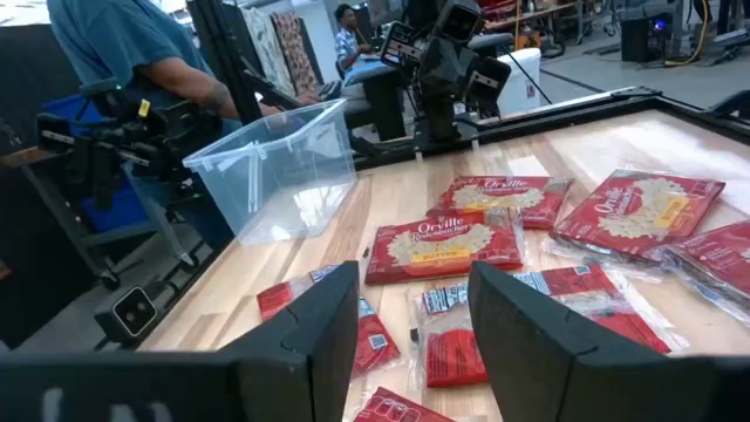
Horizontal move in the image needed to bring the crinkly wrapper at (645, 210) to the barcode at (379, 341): left.
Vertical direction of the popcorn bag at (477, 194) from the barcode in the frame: up
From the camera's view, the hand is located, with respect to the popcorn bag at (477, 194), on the left.
